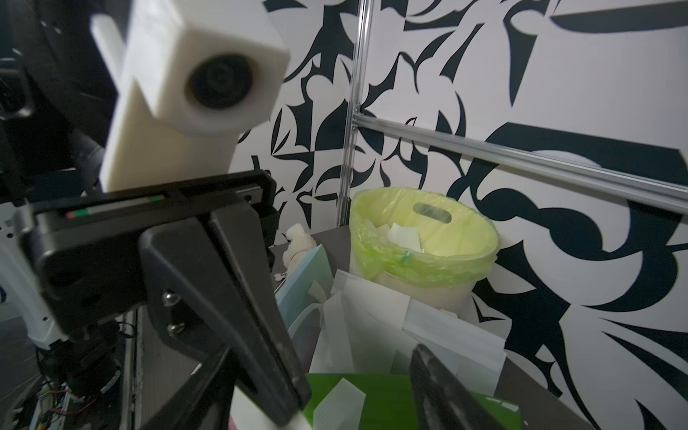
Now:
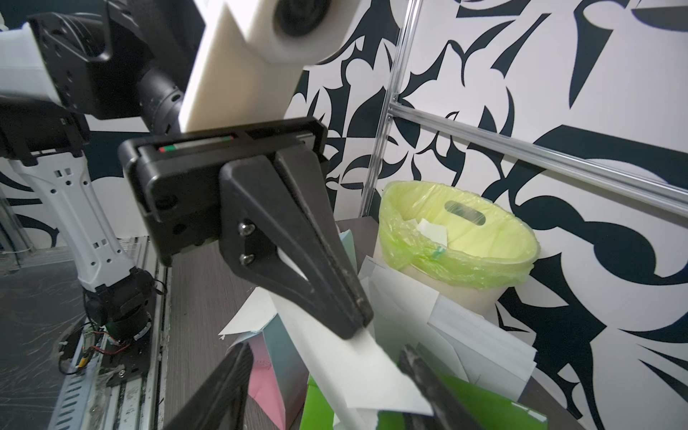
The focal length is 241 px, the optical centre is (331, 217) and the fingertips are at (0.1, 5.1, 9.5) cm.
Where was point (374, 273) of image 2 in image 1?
[347, 286]
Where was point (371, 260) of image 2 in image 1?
[343, 273]
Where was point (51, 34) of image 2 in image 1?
out of view
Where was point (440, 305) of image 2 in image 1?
[413, 309]
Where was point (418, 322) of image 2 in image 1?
[393, 329]
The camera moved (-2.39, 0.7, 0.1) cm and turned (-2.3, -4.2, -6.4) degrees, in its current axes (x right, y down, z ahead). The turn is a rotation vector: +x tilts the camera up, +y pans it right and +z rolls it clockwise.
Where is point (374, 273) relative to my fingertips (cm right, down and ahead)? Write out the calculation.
In image 1: (347, 286)
Lens distortion: small
With the camera's turn undone = (347, 286) rotated by (2.3, 4.2, 6.4) degrees = (357, 278)
Shift in x = 357 − 374 = -17 px
Pixels from centre = 357 − 331 = 26 px
Depth = (focal length × move right − pixels from centre × move ahead) ÷ shift = (241 × (-2.39) − 26 × 0.1) ÷ (-17) = (-575.99 − 2.6) ÷ (-17) = -578.59 ÷ (-17) = 34.0 cm
Right of the camera ≈ 6.2 cm
Down from the camera ≈ 7.5 cm
From the fingertips = (right, down, depth) − fingertips = (6.2, 7.5, 34.0) − (0.1, 5.1, 9.5) = (6.1, 2.4, 24.5) cm
Between the fingers? no
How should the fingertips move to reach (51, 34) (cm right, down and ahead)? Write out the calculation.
In image 1: out of view, so can't triangulate
Depth ≈ 15.9 cm
Right of the camera ≈ -18.5 cm
Down from the camera ≈ -11.3 cm
From the fingertips = (right, down, depth) − fingertips = (-18.5, -11.3, 15.9) − (0.1, 5.1, 9.5) = (-18.6, -16.4, 6.4) cm
Between the fingers? no
